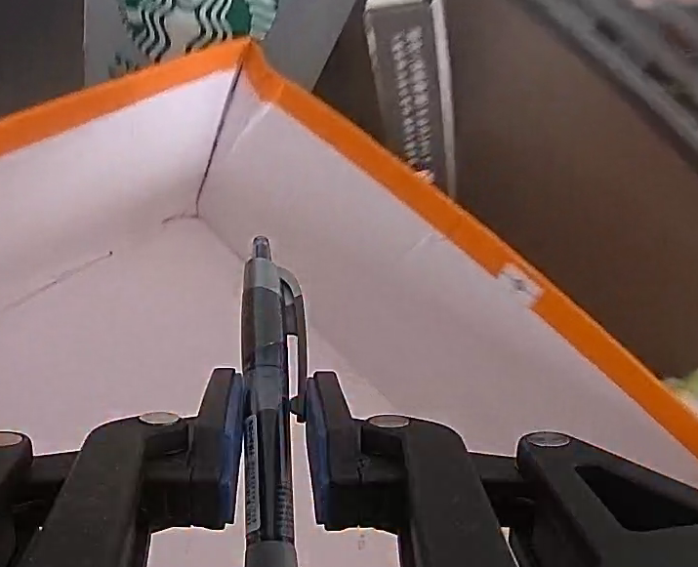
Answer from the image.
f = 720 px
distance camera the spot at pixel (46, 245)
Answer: 27.7 cm
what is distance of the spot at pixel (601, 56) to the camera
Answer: 31.4 cm
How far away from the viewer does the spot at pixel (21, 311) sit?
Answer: 27.5 cm
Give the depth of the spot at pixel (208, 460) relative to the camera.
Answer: 9.2 cm
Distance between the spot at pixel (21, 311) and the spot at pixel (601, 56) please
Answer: 27.9 cm
